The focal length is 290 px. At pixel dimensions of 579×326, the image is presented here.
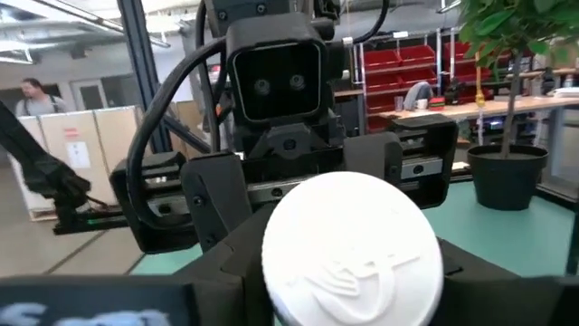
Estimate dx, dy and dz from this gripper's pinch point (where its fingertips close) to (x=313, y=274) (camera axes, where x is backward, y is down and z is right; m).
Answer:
(0.051, 0.003, -0.006)

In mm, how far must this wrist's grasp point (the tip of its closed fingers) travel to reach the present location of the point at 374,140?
57

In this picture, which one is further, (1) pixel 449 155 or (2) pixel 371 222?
(1) pixel 449 155

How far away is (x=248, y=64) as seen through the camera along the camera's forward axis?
144 millimetres

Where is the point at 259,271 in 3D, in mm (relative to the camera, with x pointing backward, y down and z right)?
(-66, 24, -7)

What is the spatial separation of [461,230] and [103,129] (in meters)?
3.278

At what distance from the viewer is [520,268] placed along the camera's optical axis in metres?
0.334

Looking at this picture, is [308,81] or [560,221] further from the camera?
[560,221]

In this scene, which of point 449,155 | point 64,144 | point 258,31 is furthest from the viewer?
point 64,144

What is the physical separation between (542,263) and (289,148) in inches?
14.58

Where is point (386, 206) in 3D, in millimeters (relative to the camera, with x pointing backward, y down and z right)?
(-66, 9, 22)

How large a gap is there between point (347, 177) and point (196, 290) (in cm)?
4.5

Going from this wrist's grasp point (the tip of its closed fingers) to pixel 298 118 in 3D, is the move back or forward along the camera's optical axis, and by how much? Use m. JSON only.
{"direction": "forward", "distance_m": 0.048}

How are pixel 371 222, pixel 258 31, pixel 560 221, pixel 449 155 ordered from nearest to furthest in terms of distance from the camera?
pixel 371 222, pixel 258 31, pixel 449 155, pixel 560 221

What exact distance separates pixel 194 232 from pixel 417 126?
14.0 centimetres

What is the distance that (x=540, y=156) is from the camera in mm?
468

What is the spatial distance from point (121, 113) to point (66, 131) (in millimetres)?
559

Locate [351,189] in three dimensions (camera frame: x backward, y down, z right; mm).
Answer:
(-70, 6, 15)

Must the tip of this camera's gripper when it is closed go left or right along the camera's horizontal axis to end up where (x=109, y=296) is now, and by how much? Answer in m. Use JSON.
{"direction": "left", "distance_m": 0.033}

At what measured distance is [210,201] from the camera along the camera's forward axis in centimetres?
14.2

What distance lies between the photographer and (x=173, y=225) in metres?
0.160

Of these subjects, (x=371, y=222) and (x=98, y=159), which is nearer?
(x=371, y=222)

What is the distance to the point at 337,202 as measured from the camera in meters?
0.068

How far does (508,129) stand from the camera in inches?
20.03

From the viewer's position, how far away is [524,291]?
40mm

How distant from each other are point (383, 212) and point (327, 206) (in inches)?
0.49

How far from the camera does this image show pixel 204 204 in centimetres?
14.2
